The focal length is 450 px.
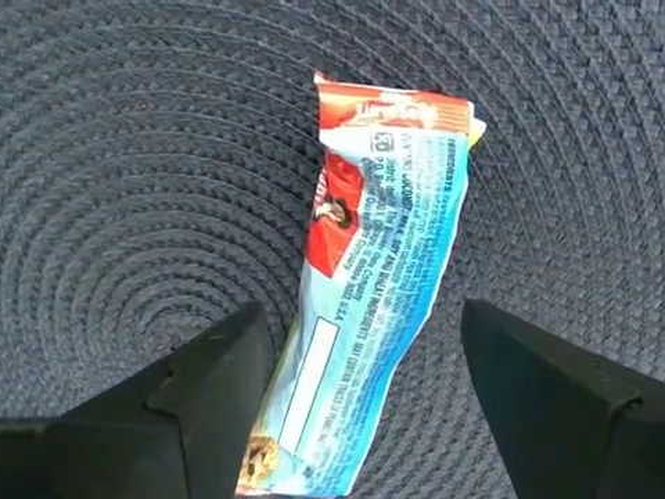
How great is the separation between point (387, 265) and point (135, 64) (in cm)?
8.3

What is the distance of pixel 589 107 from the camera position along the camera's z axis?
11.2 cm

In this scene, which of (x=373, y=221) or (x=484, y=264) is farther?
(x=484, y=264)

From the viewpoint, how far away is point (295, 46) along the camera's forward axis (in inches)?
4.43

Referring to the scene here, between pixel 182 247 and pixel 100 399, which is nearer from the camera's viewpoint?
pixel 100 399

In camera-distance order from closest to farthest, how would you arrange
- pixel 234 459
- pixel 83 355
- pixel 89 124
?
pixel 234 459, pixel 89 124, pixel 83 355

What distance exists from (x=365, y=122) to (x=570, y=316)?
0.083 metres

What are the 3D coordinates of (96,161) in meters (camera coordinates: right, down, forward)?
(-0.066, -0.025, 0.125)

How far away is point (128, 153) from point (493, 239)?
10.3 cm

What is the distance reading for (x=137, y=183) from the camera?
127 millimetres

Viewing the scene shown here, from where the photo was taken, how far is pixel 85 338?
14.4 centimetres

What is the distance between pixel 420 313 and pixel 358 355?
19 mm

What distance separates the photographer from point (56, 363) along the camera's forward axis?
0.148 metres

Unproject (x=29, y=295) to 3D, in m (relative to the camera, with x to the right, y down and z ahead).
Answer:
(-0.095, 0.015, 0.140)

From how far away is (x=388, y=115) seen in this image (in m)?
0.097

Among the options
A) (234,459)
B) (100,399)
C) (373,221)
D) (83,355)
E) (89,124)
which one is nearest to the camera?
(100,399)

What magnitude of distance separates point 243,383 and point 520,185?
0.086 m

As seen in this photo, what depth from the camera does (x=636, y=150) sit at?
0.374 feet

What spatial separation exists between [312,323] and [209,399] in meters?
0.047

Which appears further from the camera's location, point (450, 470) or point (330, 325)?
point (450, 470)

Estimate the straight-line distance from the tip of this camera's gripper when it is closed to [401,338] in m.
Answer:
0.009

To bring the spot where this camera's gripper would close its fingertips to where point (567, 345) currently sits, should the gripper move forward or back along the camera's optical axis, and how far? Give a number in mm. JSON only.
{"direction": "back", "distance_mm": 28}

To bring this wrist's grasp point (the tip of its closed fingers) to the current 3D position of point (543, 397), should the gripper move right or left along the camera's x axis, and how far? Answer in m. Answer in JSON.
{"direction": "right", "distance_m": 0.025}

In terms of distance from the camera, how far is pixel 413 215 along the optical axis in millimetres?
100

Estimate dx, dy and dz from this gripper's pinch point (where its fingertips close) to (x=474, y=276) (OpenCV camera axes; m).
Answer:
(0.030, -0.010, 0.018)

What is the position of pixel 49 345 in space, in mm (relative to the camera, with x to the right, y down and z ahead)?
(-92, 31, 146)

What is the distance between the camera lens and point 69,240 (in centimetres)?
13.3
